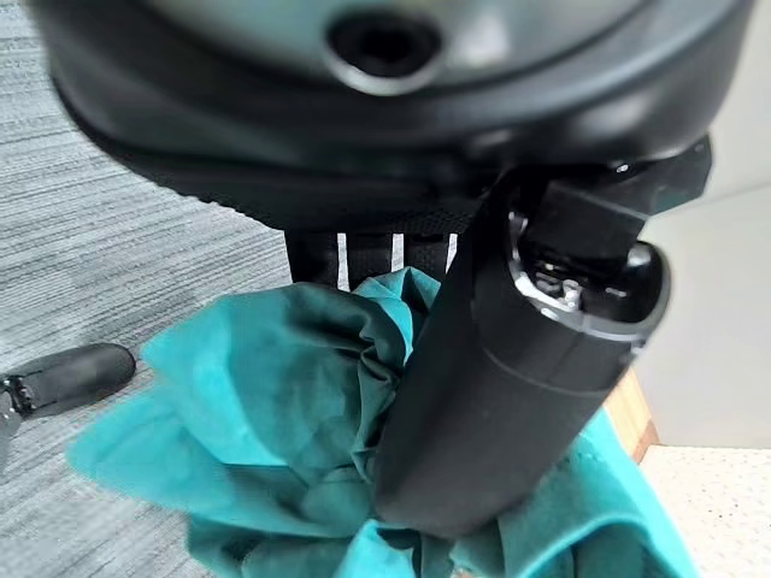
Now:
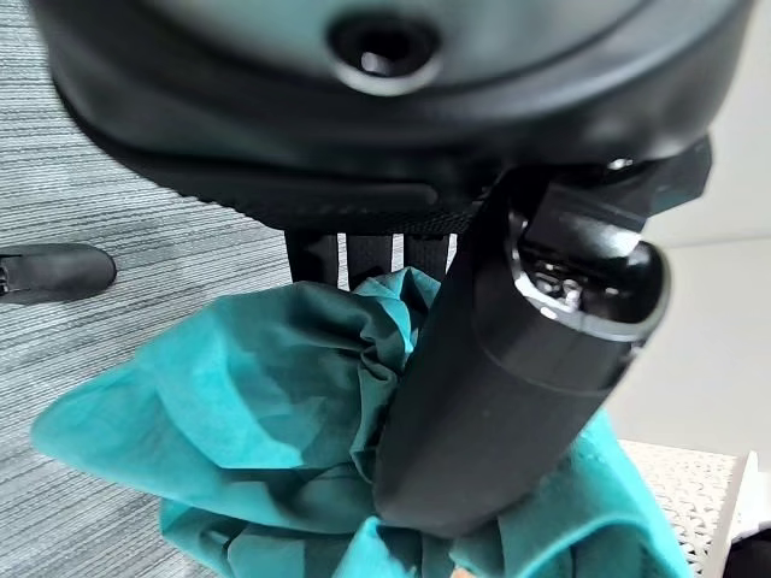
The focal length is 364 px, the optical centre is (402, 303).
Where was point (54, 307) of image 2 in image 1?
[83, 411]
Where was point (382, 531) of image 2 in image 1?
moved
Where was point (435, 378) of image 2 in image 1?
on the gripper
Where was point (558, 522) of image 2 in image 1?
on the gripper
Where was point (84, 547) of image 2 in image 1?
out of view
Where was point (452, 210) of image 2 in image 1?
on the gripper
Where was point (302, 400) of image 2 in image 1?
moved
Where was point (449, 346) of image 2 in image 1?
on the gripper
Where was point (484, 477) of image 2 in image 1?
on the gripper
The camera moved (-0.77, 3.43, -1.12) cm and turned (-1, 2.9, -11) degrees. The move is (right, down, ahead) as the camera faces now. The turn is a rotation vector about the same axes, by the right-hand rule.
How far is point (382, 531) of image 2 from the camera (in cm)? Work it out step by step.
Match in image 1: it moved, so can't triangulate
Depth by eye ≈ 8.8 cm
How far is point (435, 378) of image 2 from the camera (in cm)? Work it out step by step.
Match in image 1: it moves with the camera, so can't triangulate
Depth by eye ≈ 6.8 cm
